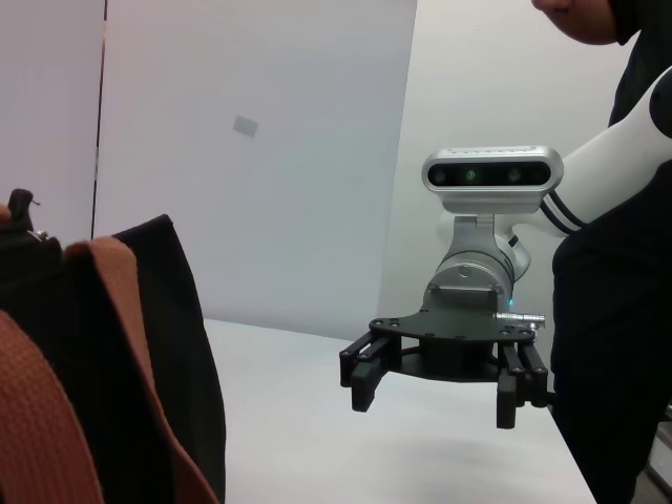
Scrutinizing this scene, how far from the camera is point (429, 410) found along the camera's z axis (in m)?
0.64

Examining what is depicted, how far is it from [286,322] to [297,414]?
303mm

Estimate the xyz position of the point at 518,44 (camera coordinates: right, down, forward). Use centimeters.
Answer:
(49.7, -55.4, 169.7)

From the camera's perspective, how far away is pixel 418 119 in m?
1.75

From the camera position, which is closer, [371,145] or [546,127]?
[371,145]

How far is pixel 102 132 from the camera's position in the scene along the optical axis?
88.9 cm

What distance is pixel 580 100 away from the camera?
5.608ft

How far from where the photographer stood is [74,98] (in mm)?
828

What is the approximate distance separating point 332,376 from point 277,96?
1.236 feet

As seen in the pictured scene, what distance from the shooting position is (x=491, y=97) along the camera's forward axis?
1.73 meters

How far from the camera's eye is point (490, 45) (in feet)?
5.59

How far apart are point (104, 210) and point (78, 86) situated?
0.566 ft

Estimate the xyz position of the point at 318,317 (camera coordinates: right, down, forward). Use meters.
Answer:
(-0.014, 0.087, 0.887)

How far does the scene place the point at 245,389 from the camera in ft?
2.12

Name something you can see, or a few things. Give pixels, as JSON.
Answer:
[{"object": "bag", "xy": [168, 345]}]

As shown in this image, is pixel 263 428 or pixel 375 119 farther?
pixel 375 119

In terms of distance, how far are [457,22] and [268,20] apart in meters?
1.01

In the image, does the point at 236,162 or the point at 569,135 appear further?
the point at 569,135
